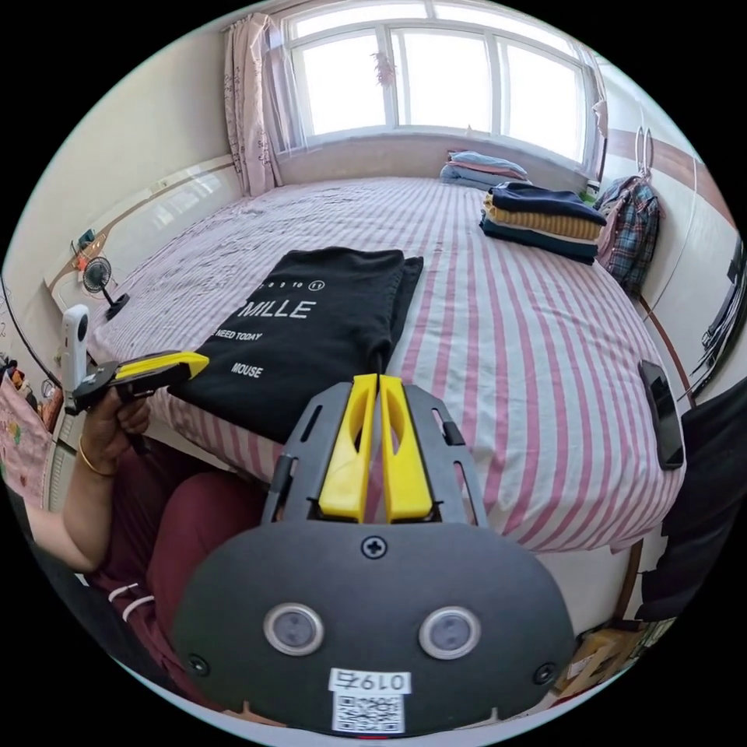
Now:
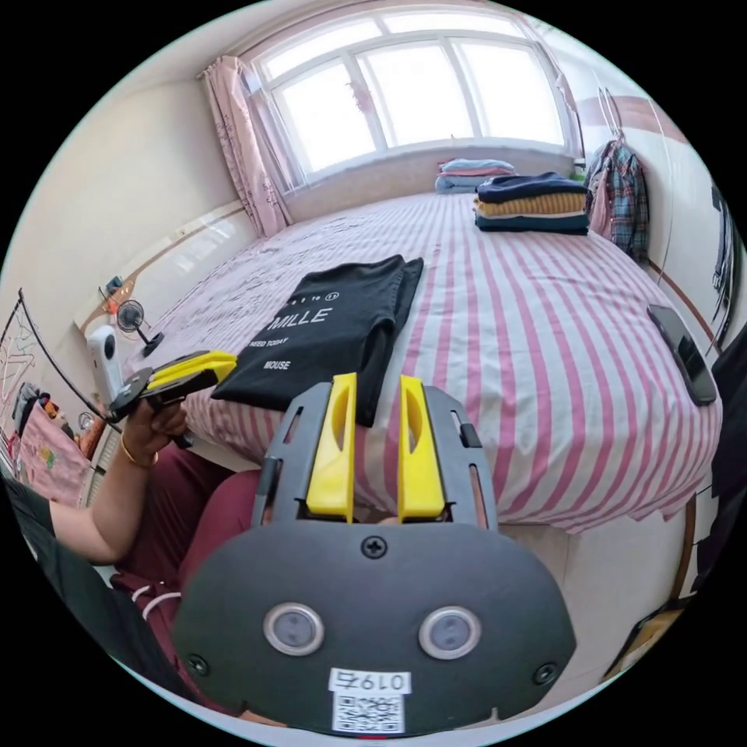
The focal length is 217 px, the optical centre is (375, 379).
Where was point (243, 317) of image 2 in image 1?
[212, 291]
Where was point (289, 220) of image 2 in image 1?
[278, 181]
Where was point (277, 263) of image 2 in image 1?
[258, 228]
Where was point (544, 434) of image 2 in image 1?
[525, 493]
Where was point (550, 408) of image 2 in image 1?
[536, 468]
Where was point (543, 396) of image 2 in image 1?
[532, 455]
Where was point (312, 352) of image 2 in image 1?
[289, 363]
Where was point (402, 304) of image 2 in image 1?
[398, 315]
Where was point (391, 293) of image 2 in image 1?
[387, 299]
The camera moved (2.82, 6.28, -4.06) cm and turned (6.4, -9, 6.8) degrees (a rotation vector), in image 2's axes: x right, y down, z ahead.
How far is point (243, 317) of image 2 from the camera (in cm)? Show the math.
Match in image 1: (212, 291)
Lens distortion: too large to triangulate
Estimated depth ≈ 64.4 cm
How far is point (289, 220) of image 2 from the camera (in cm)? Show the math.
Match in image 1: (278, 181)
Lens distortion: too large to triangulate
Estimated depth ≈ 211.4 cm
